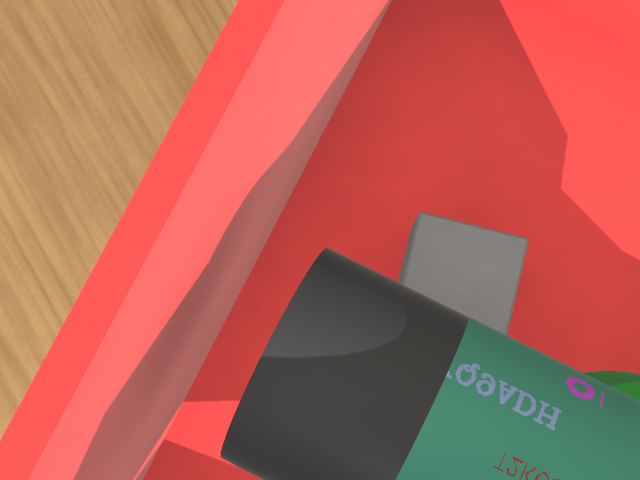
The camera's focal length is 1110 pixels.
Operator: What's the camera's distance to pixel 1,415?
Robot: 14.7 inches from the camera.
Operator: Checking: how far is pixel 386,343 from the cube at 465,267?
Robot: roughly 3.6 inches
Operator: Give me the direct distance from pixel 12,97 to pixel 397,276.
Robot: The distance is about 5.8 inches.
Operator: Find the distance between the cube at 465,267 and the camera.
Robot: Looks like 13.5 inches.
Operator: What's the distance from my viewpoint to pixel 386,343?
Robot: Around 10.2 inches.
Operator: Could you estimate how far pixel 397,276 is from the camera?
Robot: Its depth is about 14.8 inches.
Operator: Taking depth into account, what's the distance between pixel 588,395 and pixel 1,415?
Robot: About 8.0 inches.
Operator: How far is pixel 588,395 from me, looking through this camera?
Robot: The depth is 10.4 inches.
